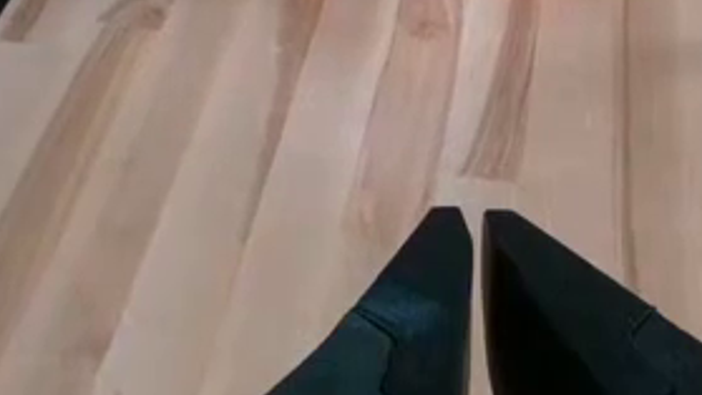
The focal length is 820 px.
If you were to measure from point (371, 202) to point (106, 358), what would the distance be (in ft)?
0.468

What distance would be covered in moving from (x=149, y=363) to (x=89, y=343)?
1.18 inches

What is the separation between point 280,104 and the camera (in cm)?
45.6

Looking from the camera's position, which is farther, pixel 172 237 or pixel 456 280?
pixel 172 237

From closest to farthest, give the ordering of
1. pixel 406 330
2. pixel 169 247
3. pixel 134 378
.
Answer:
pixel 406 330 → pixel 134 378 → pixel 169 247

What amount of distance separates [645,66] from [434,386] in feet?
1.463

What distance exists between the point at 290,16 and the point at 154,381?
8.94 inches

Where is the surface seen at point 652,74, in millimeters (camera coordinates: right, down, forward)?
(177, -72, 463)

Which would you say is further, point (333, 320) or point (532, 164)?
point (532, 164)

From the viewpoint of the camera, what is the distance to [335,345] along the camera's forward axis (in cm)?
7.1

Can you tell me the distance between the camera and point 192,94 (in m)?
0.460

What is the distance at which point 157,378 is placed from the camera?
1.236 feet

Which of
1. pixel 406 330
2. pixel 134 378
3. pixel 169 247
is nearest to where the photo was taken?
pixel 406 330

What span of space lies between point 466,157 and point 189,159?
14.6 cm

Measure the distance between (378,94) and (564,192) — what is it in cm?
11.7

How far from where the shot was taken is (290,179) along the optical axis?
0.430m

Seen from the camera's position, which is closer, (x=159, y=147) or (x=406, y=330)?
(x=406, y=330)

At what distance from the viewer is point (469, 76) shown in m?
0.464

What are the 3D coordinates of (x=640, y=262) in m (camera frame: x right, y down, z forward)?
(0.143, 0.032, 0.400)

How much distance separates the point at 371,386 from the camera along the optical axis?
64 mm

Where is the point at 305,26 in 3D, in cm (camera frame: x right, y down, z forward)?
(-2.6, -10.3, 48.6)

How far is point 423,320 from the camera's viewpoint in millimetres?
74

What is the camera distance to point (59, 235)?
41.5 centimetres
